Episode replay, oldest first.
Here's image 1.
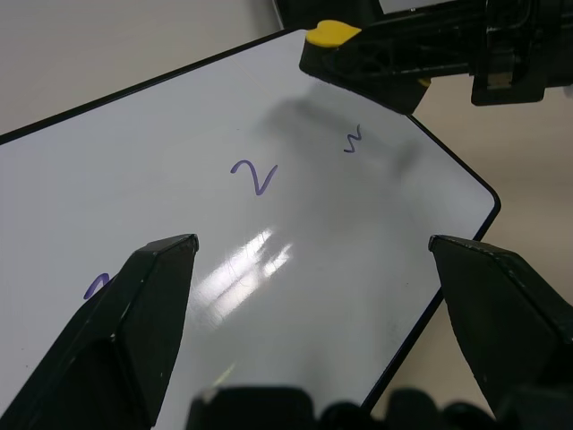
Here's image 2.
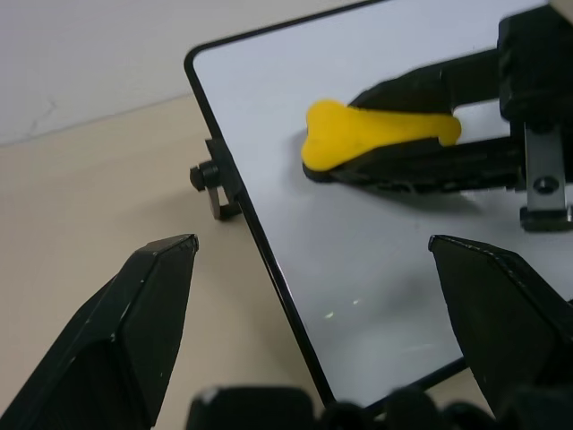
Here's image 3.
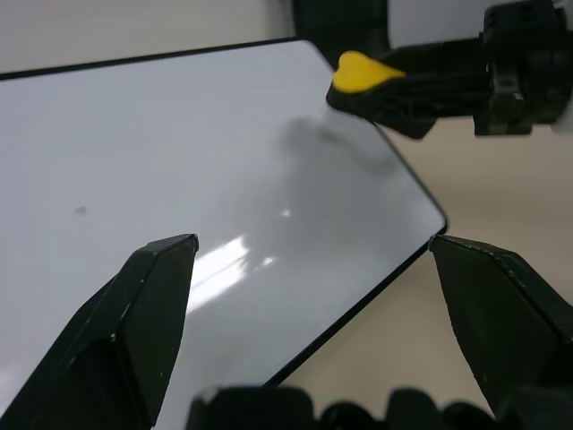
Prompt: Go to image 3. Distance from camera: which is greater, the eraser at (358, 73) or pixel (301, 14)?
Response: Between the eraser at (358, 73) and pixel (301, 14), the object deeper in the scene is pixel (301, 14).

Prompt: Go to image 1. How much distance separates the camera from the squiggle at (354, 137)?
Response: The squiggle at (354, 137) appears at a camera distance of 0.251 meters.

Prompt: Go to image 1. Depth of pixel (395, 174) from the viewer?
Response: Measured from the camera, pixel (395, 174) is 0.247 meters away.

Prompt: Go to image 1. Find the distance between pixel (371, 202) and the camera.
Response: The camera sees pixel (371, 202) at a depth of 0.229 meters.

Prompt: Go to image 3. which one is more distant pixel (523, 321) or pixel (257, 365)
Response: Between pixel (523, 321) and pixel (257, 365), the one lying at greater depth is pixel (257, 365).

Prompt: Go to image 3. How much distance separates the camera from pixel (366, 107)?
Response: Seen from the camera, pixel (366, 107) lies at a depth of 0.193 meters.

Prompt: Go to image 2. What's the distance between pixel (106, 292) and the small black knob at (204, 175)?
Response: Straight-line distance, pixel (106, 292) to the small black knob at (204, 175): 0.110 meters.

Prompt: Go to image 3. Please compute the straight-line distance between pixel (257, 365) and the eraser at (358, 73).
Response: Between pixel (257, 365) and the eraser at (358, 73), the distance is 0.164 meters.

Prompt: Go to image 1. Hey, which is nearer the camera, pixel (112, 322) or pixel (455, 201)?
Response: Comparing pixel (112, 322) and pixel (455, 201), the smaller distance from the camera belongs to pixel (112, 322).

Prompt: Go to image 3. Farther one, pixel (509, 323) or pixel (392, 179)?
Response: Ranking pixel (509, 323) and pixel (392, 179) by depth, the farther comes out as pixel (392, 179).

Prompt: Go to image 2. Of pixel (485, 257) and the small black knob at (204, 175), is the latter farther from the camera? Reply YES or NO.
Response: YES.

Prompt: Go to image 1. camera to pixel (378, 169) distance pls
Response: From the look of it, pixel (378, 169) is 0.244 meters from the camera.

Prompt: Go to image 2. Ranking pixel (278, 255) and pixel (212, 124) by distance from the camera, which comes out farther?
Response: Between pixel (278, 255) and pixel (212, 124), the object deeper in the scene is pixel (212, 124).

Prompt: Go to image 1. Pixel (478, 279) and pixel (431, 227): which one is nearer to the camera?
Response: Depth-wise, of pixel (478, 279) and pixel (431, 227), the nearer is pixel (478, 279).

